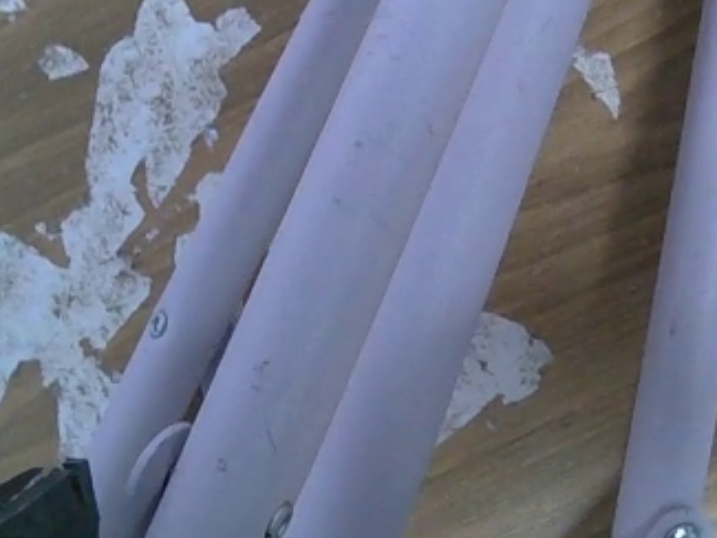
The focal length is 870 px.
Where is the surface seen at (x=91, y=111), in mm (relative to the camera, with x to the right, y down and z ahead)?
(-53, -32, 181)

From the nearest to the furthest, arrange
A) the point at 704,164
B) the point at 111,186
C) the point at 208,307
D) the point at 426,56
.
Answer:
the point at 426,56 < the point at 704,164 < the point at 208,307 < the point at 111,186

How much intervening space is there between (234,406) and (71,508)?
2.2 cm

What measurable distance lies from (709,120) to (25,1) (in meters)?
0.139

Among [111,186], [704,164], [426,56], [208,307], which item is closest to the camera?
[426,56]

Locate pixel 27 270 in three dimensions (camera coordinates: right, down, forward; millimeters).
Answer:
(-66, 0, 187)

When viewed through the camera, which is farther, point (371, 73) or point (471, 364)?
point (471, 364)

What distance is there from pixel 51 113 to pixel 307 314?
11.2 centimetres

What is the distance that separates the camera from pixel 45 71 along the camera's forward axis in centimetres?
18.5

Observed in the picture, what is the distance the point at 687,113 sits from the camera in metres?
0.133

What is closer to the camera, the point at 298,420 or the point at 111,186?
the point at 298,420

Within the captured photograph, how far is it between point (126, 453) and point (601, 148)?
0.311 ft

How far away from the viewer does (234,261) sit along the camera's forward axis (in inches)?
5.94

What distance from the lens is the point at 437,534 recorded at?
162 millimetres

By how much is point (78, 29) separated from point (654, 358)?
13.0cm

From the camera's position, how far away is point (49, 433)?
186 mm

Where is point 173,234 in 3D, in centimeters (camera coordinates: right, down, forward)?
(-3.6, -0.7, 17.7)

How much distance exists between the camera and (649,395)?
0.132 meters

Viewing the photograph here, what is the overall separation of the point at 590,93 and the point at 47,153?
4.32 inches

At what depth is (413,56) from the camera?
0.311 ft

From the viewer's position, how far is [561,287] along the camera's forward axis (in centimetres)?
15.4

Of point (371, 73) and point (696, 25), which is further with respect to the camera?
point (696, 25)

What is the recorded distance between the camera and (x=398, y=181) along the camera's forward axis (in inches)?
3.76
